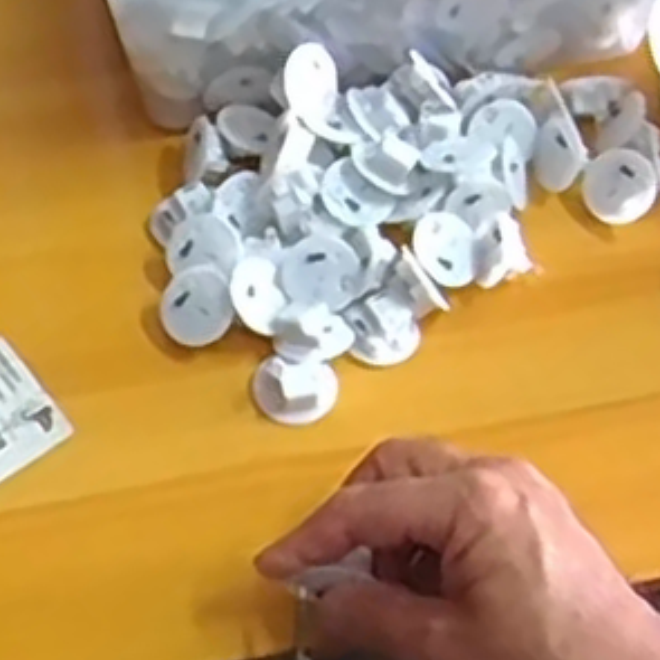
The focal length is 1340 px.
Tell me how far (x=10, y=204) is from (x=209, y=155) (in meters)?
0.094

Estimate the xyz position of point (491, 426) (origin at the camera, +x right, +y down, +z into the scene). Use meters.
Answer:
(0.066, 0.039, 0.555)

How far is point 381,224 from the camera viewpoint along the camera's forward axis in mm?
574

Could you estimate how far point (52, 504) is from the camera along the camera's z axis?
1.731ft

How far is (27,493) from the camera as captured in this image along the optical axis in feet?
1.738

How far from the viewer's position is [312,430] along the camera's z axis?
54.4 cm

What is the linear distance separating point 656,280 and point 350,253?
5.41 inches

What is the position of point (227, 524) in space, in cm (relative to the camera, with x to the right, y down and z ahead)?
(-3.9, 7.4, 52.0)

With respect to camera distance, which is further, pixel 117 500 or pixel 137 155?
pixel 137 155

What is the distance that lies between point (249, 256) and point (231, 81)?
0.093 metres

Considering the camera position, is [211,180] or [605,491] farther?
[211,180]

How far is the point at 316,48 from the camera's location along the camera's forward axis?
58.5cm

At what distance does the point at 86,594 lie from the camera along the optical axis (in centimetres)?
51.0

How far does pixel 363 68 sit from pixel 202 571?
0.245 m

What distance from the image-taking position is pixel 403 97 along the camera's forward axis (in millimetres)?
598

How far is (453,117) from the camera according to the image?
60.0cm

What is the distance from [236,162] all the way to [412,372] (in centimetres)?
12.9

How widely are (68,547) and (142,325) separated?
0.101m

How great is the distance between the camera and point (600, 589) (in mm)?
440

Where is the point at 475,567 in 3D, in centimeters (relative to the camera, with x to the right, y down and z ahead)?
(4.7, 7.6, 43.8)
